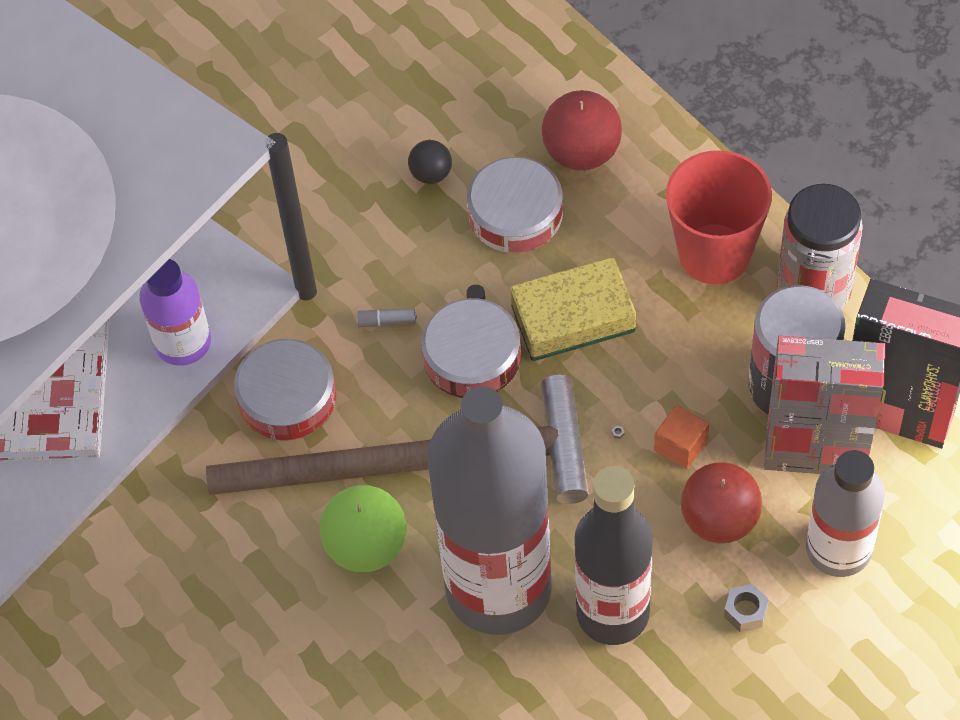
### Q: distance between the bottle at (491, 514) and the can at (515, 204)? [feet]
It comes to 1.4 ft.

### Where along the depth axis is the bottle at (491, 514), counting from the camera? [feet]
5.9 ft or so.

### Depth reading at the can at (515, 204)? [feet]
Depth: 7.1 ft.

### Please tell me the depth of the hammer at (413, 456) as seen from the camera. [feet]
Looks like 6.7 ft.

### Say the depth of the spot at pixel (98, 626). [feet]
It's roughly 6.6 ft from the lens.

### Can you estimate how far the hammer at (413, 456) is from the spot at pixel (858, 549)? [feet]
That's roughly 1.2 ft.

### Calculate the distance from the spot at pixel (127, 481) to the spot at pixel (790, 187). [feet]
Somewhere around 3.9 ft.

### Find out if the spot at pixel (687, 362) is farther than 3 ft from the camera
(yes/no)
Yes.

